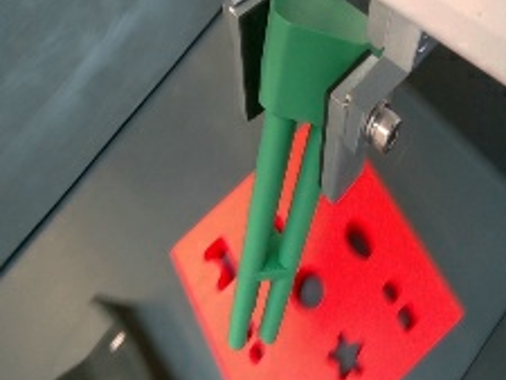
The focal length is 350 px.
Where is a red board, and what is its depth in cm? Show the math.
Position in the image: (385, 300)
Endpoints: (218, 365), (415, 236)
Size in pixels = √((415 - 218)² + (365 - 236)²) = 235 px
Physical size ≈ 23.5 cm
Distance = focal length × physical size / size in pixels = 350 × 23.5 / 235 = 35.0 cm
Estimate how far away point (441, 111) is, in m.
0.44
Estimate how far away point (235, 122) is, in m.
0.49
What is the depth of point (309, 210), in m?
0.16
